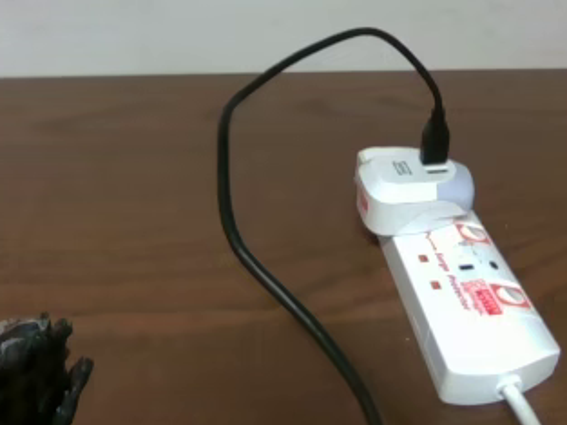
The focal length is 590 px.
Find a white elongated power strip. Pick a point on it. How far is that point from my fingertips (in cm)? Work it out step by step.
Where the fingertips would meet: at (344, 372), depth: about 9.5 cm
White elongated power strip: at (486, 340), depth: about 28.6 cm
Forward = object depth - fingertip depth = 28.6 - 9.5 = 19.1 cm
Right of the fingertips: about 6.9 cm
Down from the fingertips: about 5.5 cm
Total distance = sqrt(forward^2 + right^2 + down^2) = sqrt(19.1^2 + 6.9^2 + 5.5^2) = 21.0 cm
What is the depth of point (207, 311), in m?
0.32
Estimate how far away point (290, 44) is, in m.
0.60
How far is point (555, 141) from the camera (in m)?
0.53
